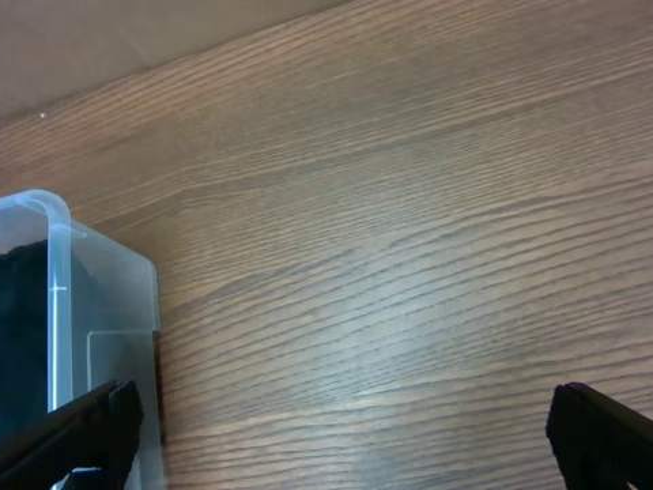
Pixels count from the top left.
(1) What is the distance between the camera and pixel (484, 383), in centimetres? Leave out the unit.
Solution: 34
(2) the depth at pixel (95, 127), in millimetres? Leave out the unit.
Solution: 485
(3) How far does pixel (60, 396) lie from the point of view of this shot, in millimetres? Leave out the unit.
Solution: 270
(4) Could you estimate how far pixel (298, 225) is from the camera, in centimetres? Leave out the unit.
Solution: 41
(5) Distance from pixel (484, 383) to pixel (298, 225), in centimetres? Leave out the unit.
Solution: 21
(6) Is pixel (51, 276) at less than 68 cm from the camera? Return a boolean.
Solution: True
